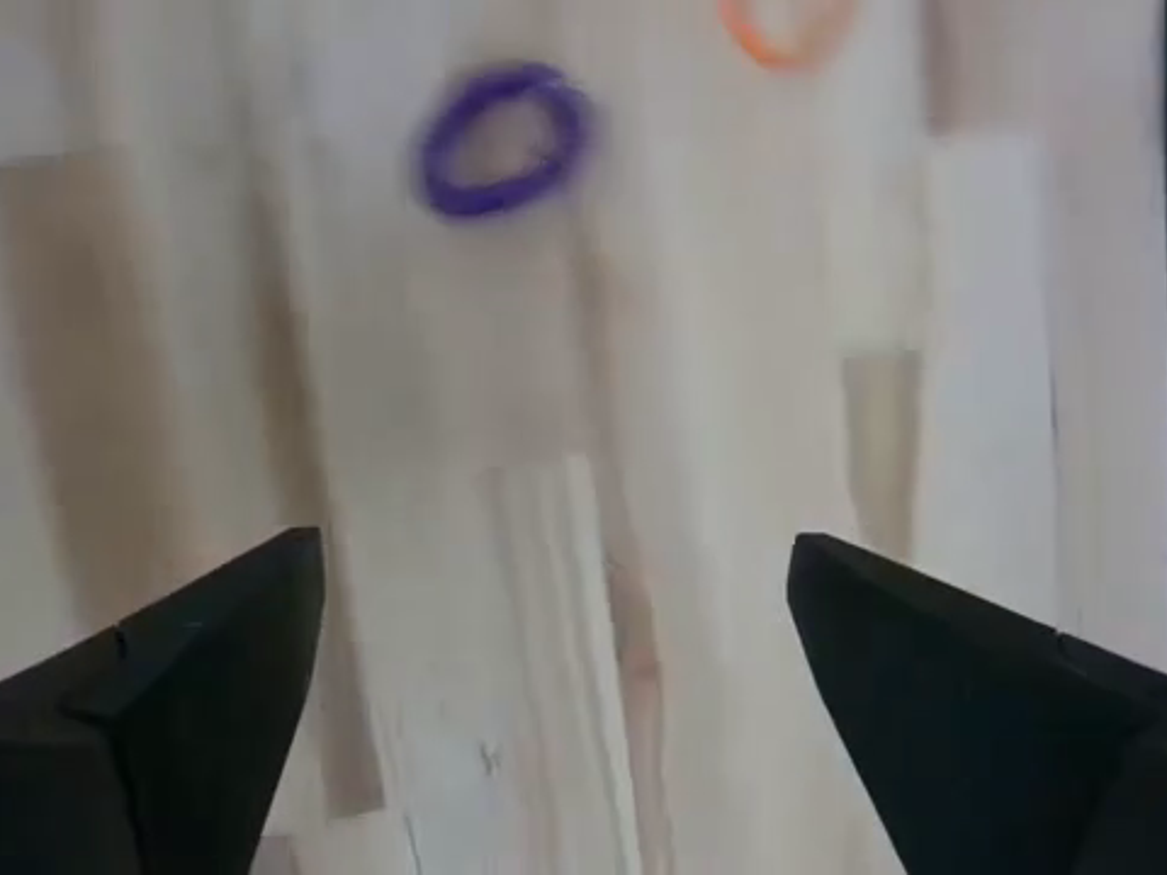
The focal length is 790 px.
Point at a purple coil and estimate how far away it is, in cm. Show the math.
Location: (528, 81)
Opposite edges: (420, 156), (587, 122)
Size in pixels = √((587 - 420)² + (156 - 122)²) = 170 px
True size ≈ 5.6 cm
Distance from the camera = focal length · true size / size in pixels = 790 · 5.6 / 170 = 26.0 cm
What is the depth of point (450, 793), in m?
0.278
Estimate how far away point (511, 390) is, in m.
0.264
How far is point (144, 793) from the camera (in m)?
0.063
